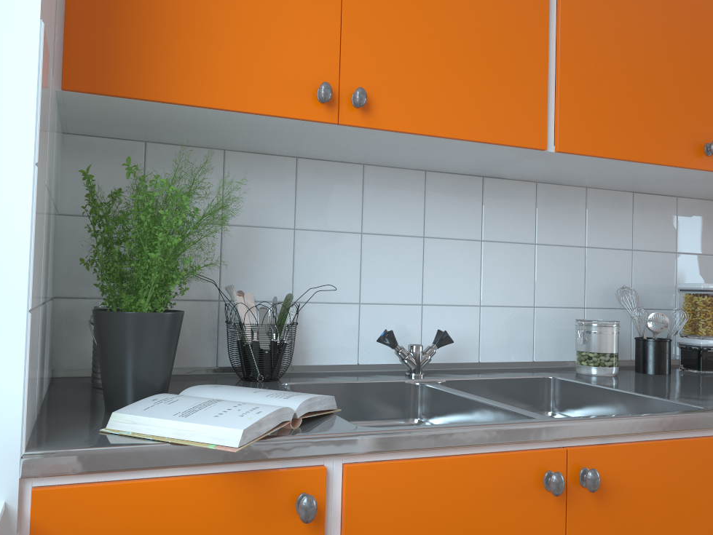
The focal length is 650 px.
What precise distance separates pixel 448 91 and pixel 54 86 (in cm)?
79

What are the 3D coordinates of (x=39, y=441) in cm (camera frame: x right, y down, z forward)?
(-42, 23, 85)

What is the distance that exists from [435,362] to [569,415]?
369mm

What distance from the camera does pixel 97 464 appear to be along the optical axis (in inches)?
32.6

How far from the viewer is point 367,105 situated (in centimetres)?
133

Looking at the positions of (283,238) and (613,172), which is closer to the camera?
(283,238)

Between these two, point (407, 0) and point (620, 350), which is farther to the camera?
point (620, 350)

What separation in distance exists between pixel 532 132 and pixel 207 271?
0.83 m

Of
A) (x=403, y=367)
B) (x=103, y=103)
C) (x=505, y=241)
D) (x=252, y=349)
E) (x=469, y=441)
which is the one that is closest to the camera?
(x=469, y=441)

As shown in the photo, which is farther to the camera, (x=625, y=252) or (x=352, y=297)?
(x=625, y=252)

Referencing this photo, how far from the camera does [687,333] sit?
1941 mm

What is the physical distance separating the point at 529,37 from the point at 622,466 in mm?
944

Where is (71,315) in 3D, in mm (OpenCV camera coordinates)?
(-641, 108, 1431)

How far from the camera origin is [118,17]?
45.0 inches

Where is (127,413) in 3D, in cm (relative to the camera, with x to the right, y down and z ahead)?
(-33, 21, 93)

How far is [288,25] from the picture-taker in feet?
4.16

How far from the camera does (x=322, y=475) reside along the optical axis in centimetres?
95

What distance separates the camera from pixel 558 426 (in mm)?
1117

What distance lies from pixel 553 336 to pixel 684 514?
77 centimetres

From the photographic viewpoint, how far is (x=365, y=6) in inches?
52.5

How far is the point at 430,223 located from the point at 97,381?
0.96 m

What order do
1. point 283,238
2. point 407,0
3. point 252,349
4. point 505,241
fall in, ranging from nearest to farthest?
point 407,0 → point 252,349 → point 283,238 → point 505,241

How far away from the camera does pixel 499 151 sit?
1.53 m
